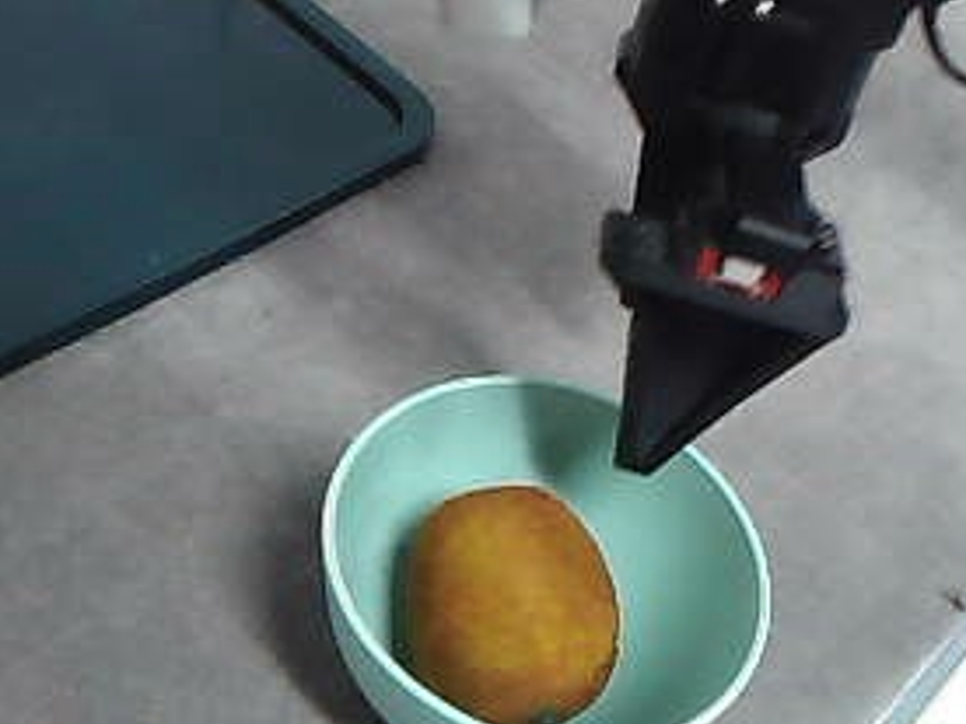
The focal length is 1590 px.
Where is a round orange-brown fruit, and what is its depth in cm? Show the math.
Pixel: (512, 599)
Opposite edges: (407, 608), (617, 608)
Apparent span = 617 - 407 = 210 px
Physical span: about 5.6 cm
Distance from the camera = focal length * physical span / apparent span = 1590 * 5.6 / 210 = 42.4 cm
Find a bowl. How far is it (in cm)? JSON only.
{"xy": [677, 536], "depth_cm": 45.3}
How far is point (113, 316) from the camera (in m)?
0.494
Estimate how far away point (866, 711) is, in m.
0.481
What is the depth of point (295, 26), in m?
0.614
